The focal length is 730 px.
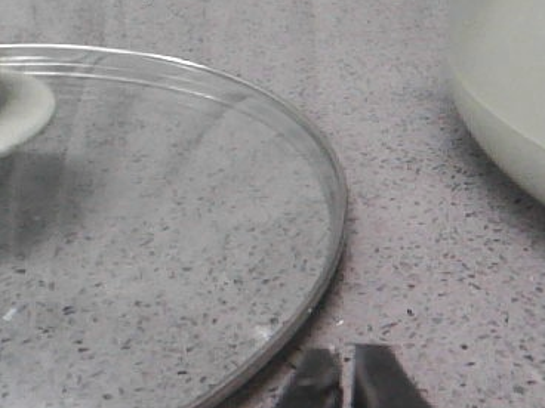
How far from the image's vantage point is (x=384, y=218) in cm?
24.1

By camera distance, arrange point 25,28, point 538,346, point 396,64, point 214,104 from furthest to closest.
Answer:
point 25,28 > point 396,64 > point 214,104 > point 538,346

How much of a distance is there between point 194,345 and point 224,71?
18.6 centimetres

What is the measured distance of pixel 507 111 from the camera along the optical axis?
0.213 m

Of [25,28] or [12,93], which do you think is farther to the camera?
[25,28]

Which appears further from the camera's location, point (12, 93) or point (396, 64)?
point (396, 64)

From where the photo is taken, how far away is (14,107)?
0.224 metres

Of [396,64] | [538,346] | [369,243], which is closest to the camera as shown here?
[538,346]

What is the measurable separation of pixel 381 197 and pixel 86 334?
110 mm

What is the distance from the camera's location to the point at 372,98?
1.062 ft

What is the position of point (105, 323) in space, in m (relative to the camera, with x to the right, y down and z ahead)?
(-0.044, 0.032, 0.200)

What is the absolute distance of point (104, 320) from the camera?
20.1 cm

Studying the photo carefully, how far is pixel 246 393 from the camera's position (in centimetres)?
17.8

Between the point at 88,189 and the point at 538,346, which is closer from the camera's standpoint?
the point at 538,346

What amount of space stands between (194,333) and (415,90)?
0.181m

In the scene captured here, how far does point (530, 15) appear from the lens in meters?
0.198

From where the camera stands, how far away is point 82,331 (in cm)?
19.7

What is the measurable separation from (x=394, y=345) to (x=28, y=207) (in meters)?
0.131

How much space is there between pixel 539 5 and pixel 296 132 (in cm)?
12.2

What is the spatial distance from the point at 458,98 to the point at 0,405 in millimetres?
167

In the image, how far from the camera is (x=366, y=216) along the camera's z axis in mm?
243

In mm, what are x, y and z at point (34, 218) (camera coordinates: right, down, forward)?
(-76, 5, 244)

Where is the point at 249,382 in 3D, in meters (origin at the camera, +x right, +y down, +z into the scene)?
(-0.006, 0.044, 0.181)
